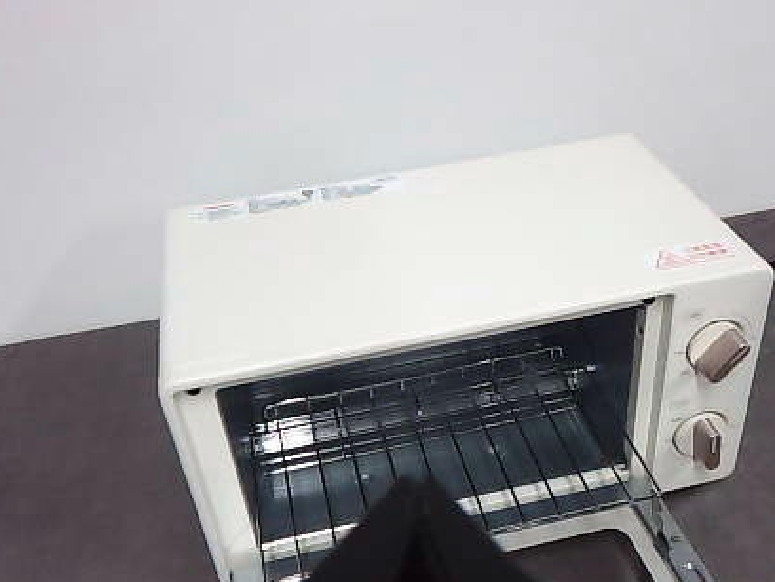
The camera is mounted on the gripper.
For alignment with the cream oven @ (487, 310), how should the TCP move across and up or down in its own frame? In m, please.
Move 0.039 m right and 0.087 m down.

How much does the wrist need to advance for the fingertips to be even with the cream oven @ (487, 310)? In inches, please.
That'd be 13.9 in.

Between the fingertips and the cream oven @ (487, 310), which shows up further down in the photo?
In the photo, the fingertips appear further down.

